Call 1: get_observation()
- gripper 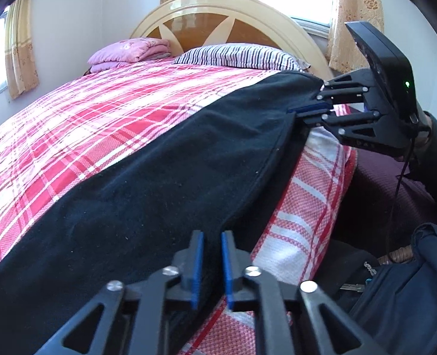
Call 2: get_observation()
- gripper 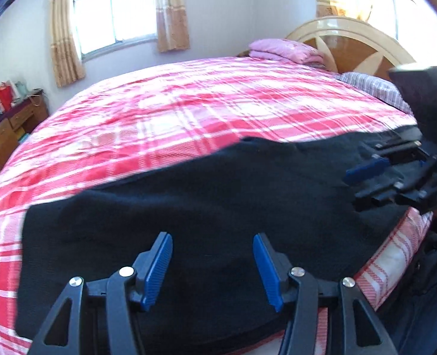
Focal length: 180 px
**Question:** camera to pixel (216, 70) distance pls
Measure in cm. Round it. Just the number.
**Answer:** 68

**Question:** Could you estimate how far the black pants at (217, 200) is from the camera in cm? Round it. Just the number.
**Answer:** 14

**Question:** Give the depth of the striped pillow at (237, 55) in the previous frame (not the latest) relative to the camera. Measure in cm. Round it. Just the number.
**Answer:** 67

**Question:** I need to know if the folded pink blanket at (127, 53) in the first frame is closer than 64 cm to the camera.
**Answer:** No.

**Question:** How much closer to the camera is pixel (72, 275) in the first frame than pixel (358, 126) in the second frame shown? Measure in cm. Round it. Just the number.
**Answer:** 20

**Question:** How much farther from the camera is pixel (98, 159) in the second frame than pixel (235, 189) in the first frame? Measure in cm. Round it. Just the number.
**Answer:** 6

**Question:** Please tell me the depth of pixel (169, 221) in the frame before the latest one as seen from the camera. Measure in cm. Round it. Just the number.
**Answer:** 13

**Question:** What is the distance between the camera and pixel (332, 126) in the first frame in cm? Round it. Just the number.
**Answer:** 16

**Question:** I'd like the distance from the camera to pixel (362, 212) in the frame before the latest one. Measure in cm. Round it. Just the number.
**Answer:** 19

